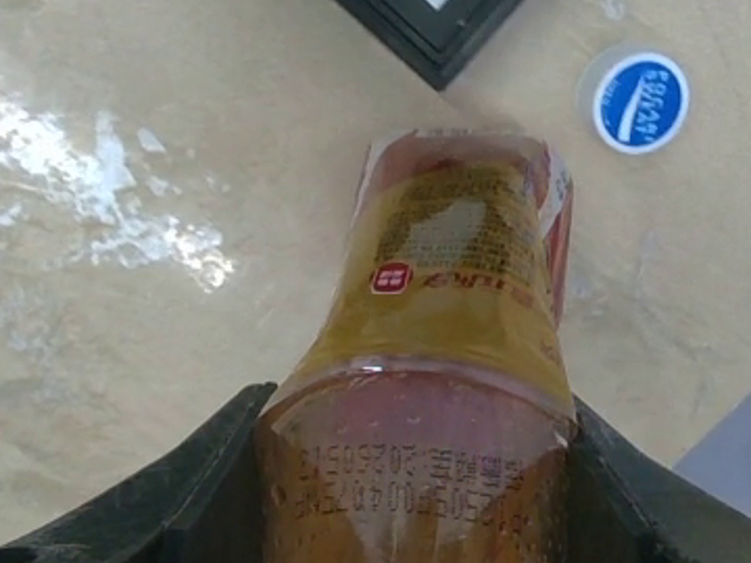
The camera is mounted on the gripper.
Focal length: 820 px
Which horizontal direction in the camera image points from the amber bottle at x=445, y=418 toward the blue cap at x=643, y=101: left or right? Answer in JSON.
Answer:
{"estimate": "right"}
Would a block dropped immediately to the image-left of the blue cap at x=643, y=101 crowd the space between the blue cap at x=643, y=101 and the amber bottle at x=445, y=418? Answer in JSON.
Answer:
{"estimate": "yes"}
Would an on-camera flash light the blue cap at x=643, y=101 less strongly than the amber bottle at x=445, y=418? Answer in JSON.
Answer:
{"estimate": "yes"}
